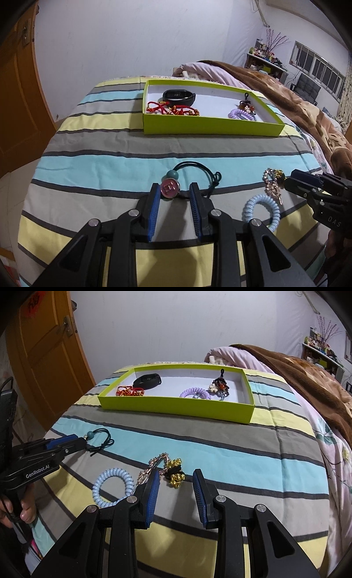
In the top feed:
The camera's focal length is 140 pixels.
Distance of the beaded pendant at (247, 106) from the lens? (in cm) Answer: It's roughly 26.1 cm from the lens.
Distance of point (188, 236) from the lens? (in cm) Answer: It's roughly 10.7 cm from the lens.
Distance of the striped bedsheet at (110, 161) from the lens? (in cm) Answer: It's roughly 15.2 cm from the lens.
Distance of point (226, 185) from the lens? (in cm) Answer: It's roughly 14.7 cm from the lens.
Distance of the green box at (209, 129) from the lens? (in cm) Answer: It's roughly 19.4 cm from the lens.
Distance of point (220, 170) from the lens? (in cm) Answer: It's roughly 16.1 cm from the lens.
